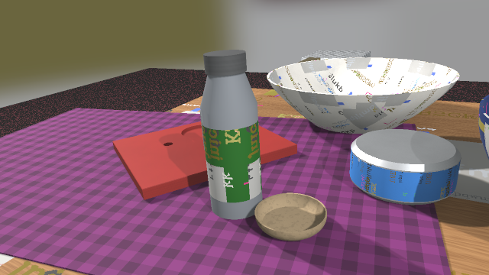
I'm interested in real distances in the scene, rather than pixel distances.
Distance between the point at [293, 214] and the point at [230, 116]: 3.6 in
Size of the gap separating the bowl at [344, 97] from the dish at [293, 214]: 5.1 in
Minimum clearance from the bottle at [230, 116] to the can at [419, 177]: 3.2 in
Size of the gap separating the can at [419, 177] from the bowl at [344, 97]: 1.3 in
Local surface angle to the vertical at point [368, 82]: 45 degrees
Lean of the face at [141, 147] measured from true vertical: 90 degrees
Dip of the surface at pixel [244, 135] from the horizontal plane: 90 degrees
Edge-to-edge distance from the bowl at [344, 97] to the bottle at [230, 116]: 4.6 in
